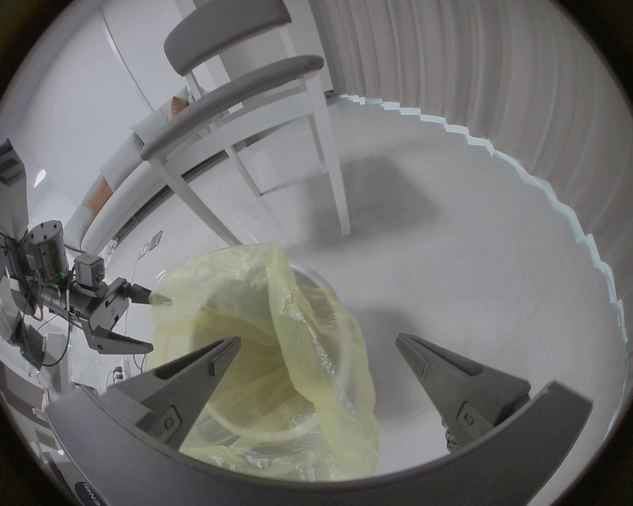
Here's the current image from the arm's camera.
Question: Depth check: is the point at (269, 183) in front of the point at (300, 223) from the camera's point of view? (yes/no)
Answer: no

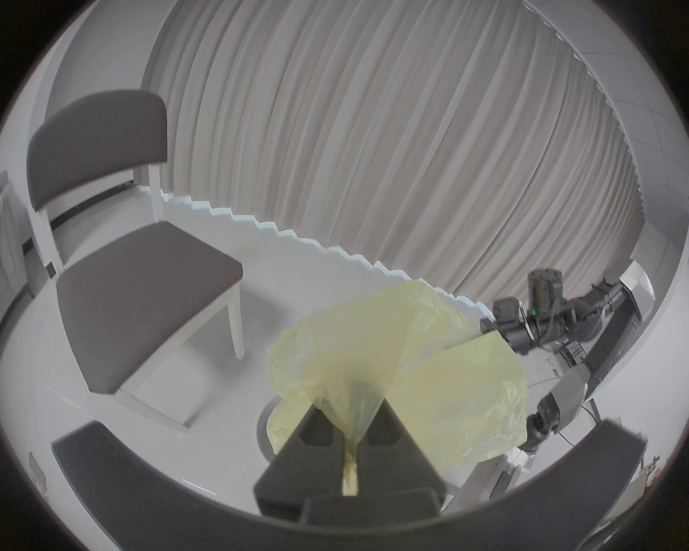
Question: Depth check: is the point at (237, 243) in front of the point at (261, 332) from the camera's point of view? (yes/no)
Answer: no

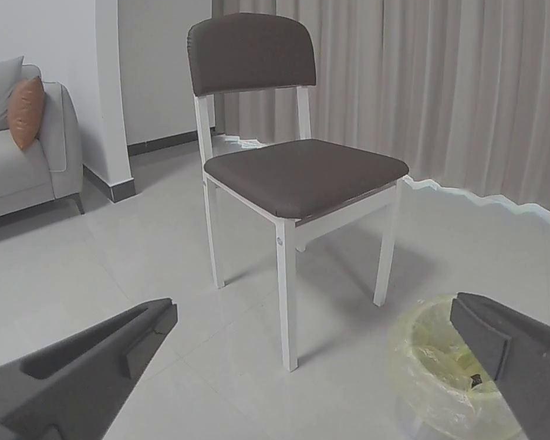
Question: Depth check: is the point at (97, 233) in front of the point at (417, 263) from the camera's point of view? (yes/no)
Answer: no

